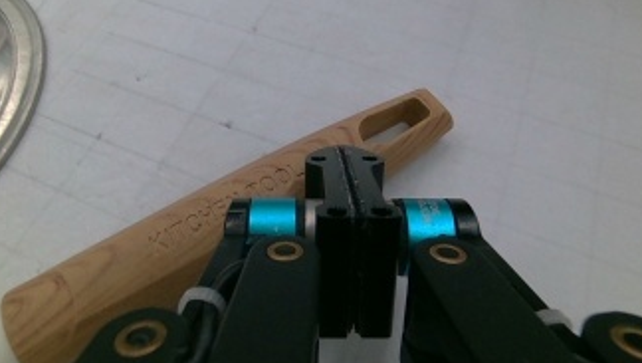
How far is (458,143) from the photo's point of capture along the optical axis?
0.436ft

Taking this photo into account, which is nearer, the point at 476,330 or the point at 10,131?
the point at 476,330

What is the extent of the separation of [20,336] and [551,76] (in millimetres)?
167

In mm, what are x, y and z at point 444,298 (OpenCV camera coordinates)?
(17, 16, 60)

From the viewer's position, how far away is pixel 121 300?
0.296ft

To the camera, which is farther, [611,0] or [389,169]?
[611,0]

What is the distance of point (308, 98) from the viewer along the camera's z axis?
0.458 ft

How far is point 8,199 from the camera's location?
4.75 inches

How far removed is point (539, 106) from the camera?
140 mm

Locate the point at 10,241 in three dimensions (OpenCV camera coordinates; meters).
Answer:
(-0.086, 0.017, 0.115)

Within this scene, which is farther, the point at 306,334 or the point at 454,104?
the point at 454,104

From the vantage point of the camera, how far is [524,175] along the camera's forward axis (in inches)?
5.06

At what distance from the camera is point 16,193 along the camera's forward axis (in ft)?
0.399

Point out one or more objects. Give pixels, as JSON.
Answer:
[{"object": "light wooden handle", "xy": [207, 246]}]

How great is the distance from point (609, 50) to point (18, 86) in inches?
7.97

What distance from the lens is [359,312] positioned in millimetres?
80

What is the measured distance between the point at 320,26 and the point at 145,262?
0.343 feet

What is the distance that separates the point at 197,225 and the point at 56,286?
0.116ft
